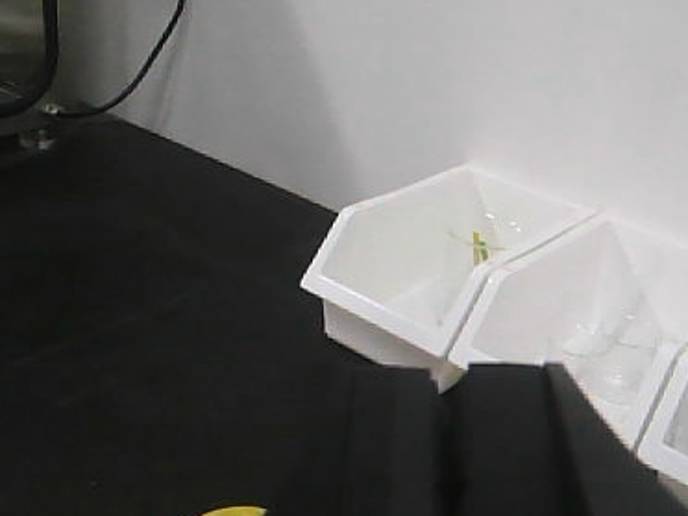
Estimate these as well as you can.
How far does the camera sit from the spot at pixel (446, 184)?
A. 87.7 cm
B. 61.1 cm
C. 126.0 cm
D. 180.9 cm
A
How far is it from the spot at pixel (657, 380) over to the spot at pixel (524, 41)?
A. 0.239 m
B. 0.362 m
B
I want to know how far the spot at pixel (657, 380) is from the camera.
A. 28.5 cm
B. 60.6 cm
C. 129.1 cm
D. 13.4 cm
B
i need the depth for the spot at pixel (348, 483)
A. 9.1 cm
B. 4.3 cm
A
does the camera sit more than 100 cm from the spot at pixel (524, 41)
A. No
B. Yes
A
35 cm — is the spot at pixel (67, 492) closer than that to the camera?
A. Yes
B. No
B
